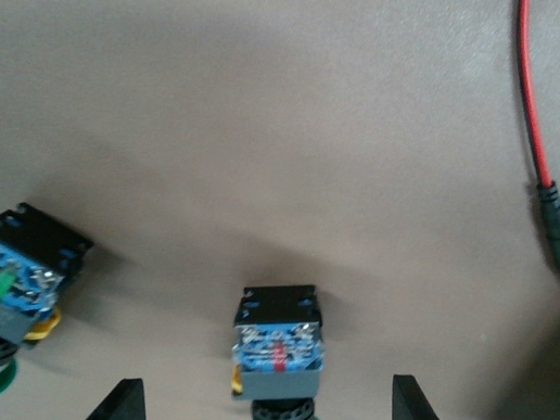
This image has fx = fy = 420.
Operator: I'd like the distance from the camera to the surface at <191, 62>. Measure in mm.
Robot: 153 mm
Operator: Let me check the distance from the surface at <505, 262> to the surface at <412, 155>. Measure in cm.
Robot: 6.7 cm
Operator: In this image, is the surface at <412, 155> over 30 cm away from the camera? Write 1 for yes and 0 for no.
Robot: 0
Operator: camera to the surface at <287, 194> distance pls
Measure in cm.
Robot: 17.1 cm
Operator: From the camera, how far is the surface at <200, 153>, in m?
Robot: 0.165 m
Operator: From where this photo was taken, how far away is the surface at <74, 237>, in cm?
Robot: 17.7 cm
